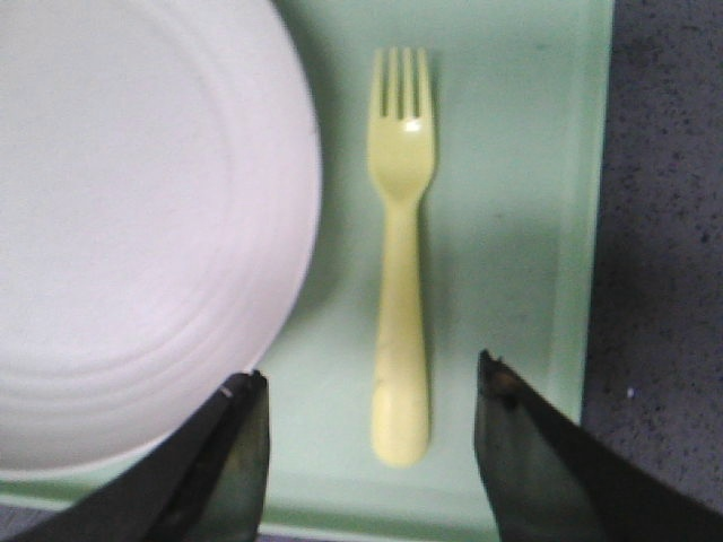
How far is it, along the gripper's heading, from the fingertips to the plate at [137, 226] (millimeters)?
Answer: 109
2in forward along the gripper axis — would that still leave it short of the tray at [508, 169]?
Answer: Yep.
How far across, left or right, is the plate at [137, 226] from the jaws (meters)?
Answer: left: 0.090
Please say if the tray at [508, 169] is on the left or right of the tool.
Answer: right
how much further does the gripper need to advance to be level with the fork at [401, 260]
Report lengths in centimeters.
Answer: 9.7
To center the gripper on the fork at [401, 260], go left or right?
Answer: right
